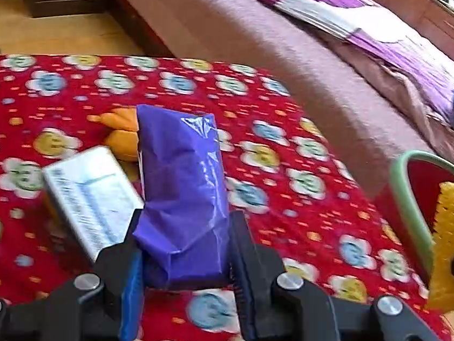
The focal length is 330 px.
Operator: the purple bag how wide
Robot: Around 28 mm.
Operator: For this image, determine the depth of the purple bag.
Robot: Around 101 mm.
